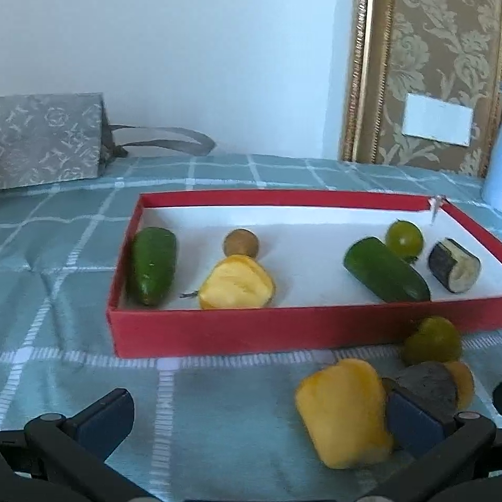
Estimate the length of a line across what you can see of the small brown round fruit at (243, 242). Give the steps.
True size ≈ 2.8 cm
Edges: (223, 241), (259, 244)
Apparent size = sqrt((259 - 223)^2 + (244 - 241)^2) = 36 px
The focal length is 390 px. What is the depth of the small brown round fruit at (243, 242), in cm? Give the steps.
Distance from the camera = focal length * true size / apparent size = 390 * 2.8 / 36 = 30.3 cm
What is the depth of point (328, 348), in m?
0.233
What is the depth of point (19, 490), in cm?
5.7
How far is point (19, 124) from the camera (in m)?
0.411
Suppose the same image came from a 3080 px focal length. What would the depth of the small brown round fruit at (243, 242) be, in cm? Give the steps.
Distance from the camera = focal length * true size / apparent size = 3080 * 2.8 / 36 = 239.6 cm
